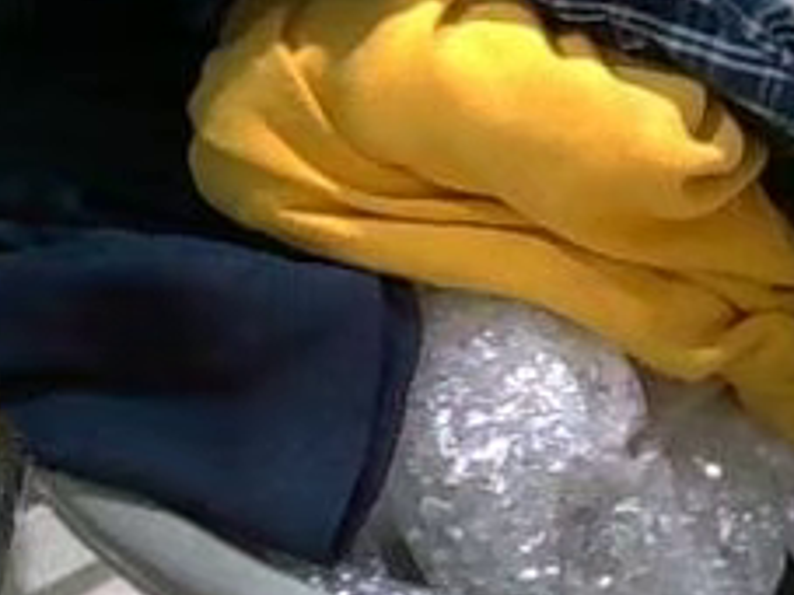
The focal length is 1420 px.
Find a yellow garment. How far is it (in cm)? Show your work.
Position in the image: (397, 120)
Opposite edges: (576, 320), (670, 75)
Apparent span = sqrt((670 - 576)^2 + (320 - 75)^2) = 262 px
Real span ≈ 6.0 cm
Depth = focal length * real span / apparent span = 1420 * 6.0 / 262 = 32.5 cm
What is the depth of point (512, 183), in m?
0.322
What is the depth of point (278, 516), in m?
0.306
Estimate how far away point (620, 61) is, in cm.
32.4
